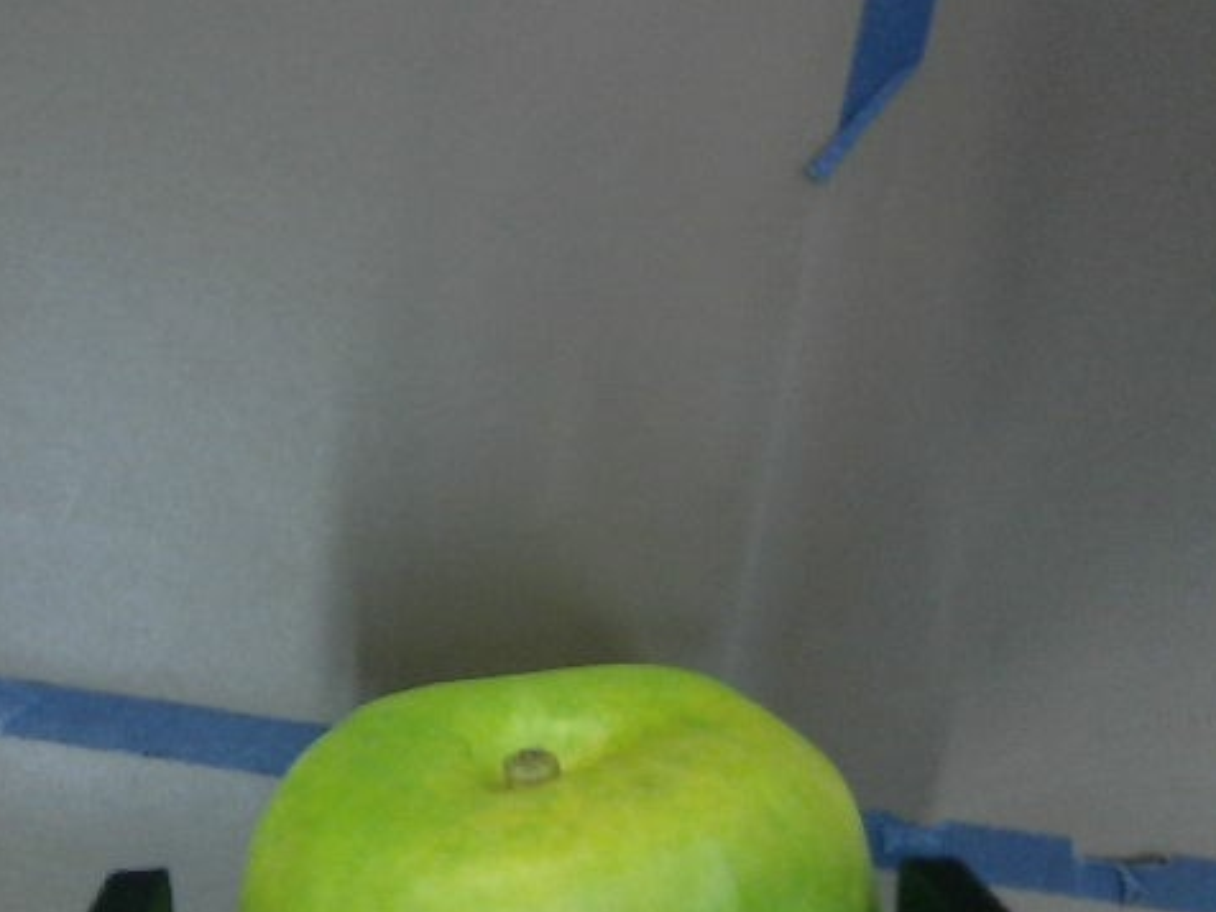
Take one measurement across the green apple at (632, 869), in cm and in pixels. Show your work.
True span ≈ 7.6 cm
Edge pixels: (246, 869), (869, 869)
Span in the image = 869 − 246 = 623 px
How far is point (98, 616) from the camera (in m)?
0.19
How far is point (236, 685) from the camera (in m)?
0.19
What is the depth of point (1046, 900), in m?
0.19
